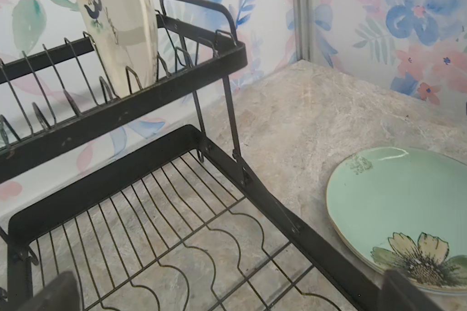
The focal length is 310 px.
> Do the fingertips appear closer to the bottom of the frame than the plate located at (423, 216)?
Yes.
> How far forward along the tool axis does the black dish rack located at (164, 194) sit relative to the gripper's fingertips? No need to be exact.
12 inches or so.
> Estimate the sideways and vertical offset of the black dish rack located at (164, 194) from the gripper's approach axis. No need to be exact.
Move 4 inches left and 9 inches down.
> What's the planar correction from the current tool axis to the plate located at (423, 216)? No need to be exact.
Shift 9 inches right and 7 inches down.
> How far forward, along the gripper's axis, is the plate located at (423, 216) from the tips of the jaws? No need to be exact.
It's 8 inches.
